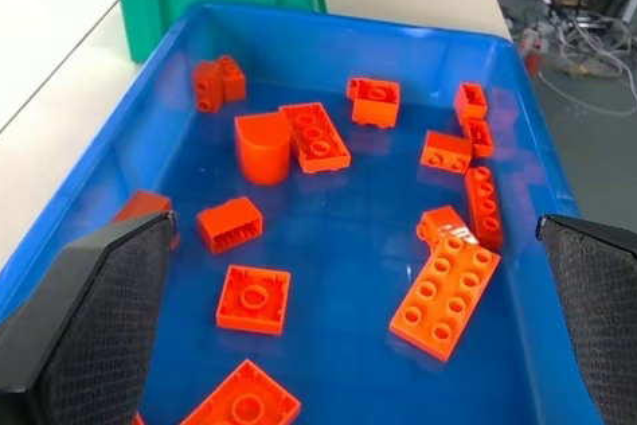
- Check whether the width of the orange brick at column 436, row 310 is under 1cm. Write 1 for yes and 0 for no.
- 0
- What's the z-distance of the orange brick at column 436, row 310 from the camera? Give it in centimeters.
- 24.8cm
